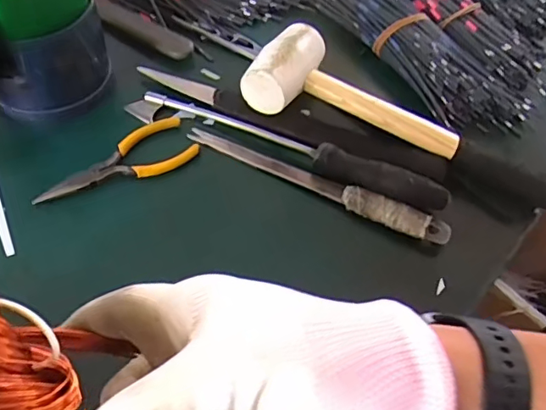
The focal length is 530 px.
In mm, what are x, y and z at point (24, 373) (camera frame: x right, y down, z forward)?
(-75, 51, 160)

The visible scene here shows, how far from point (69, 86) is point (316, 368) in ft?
1.12

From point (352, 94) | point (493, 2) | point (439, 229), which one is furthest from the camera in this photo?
point (493, 2)

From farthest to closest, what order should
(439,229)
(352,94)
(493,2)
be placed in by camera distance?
1. (493,2)
2. (352,94)
3. (439,229)

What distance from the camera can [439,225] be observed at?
1.236ft

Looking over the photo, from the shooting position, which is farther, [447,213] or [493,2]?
[493,2]

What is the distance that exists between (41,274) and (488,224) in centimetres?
32.3

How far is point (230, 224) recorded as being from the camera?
389mm

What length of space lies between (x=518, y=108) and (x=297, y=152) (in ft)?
0.62

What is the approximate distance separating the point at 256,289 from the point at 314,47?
0.28 metres

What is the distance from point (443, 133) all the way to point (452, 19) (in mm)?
148

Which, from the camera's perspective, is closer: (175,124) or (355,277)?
(355,277)

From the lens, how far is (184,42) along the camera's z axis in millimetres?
471

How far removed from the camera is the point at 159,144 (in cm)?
41.8

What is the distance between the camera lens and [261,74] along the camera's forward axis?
398 millimetres

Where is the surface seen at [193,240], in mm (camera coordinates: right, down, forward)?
(-57, 25, 381)

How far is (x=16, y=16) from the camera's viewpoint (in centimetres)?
35.1

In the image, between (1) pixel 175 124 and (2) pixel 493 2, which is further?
(2) pixel 493 2

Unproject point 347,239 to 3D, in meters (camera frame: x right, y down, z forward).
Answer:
(0.055, 0.025, 0.390)

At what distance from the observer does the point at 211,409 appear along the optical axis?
0.516 ft

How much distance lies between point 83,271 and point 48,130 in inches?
5.30

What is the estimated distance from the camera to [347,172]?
39.4 centimetres

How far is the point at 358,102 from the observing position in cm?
41.6
